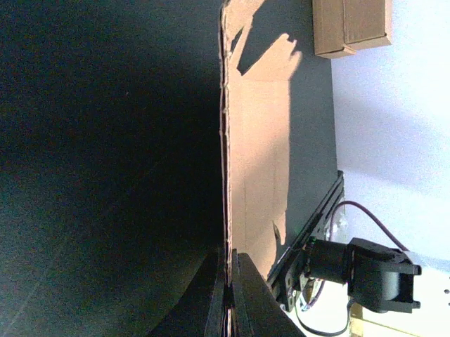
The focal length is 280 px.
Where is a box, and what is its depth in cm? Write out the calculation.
Pixel: (349, 26)
Endpoints: (314, 29), (391, 29)
Size in pixels = 391 - 314 = 77 px
Actual size ~ 12.2 cm
Distance from the camera = focal length * actual size / size in pixels = 280 * 12.2 / 77 = 44.4 cm
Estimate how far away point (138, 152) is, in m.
0.186
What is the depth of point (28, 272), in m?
0.134
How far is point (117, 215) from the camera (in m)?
0.174
